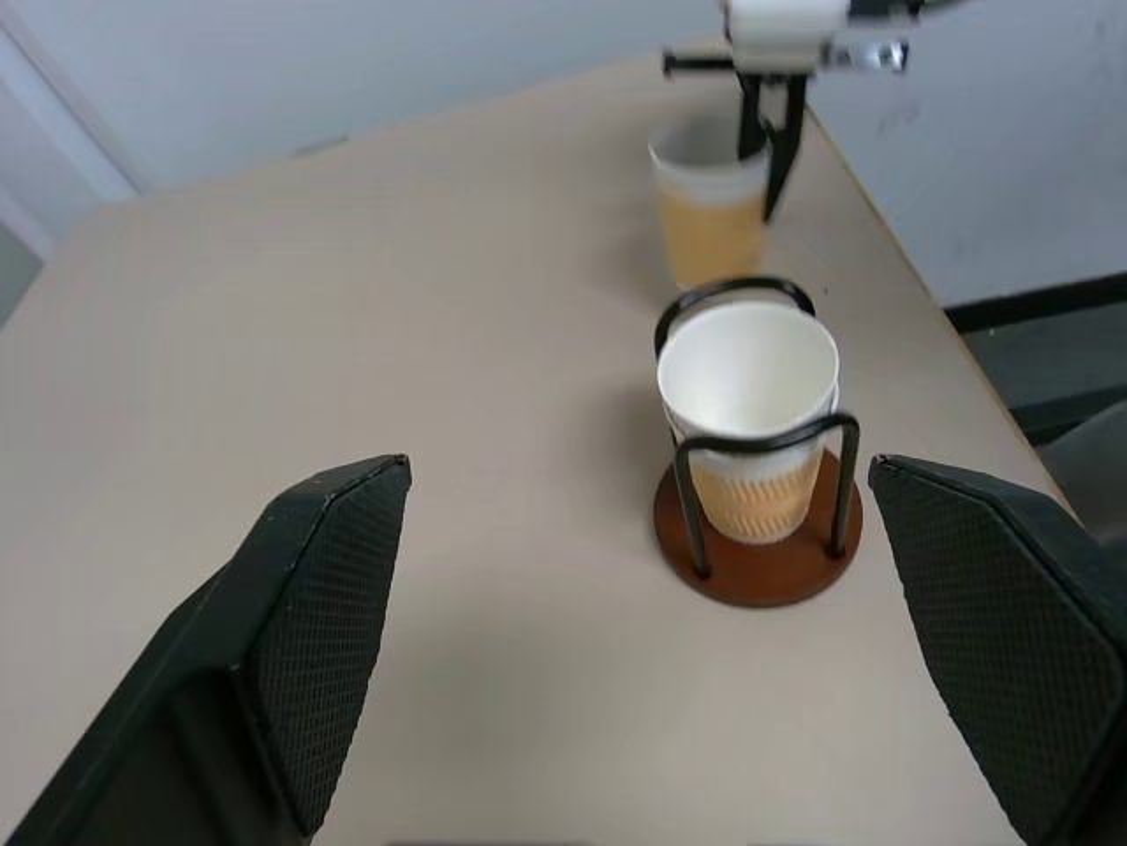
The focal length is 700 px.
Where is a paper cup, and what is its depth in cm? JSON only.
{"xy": [710, 192], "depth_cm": 37.6}
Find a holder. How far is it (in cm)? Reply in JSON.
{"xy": [796, 568], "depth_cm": 32.5}
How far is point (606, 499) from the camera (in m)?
0.38
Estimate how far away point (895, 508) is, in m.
0.10
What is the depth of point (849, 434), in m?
0.28
